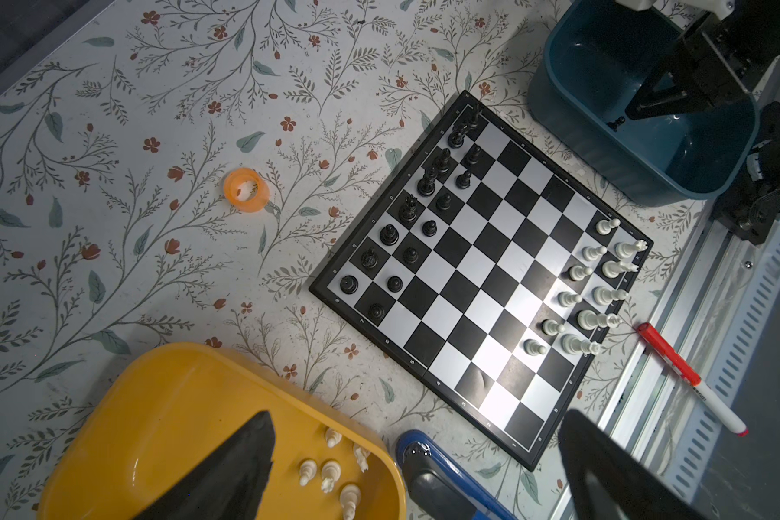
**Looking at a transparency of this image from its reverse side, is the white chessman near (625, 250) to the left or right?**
left

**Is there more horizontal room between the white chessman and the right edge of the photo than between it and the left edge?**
no

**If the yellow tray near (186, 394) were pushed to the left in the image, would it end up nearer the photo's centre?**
no

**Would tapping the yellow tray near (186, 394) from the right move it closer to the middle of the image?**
no

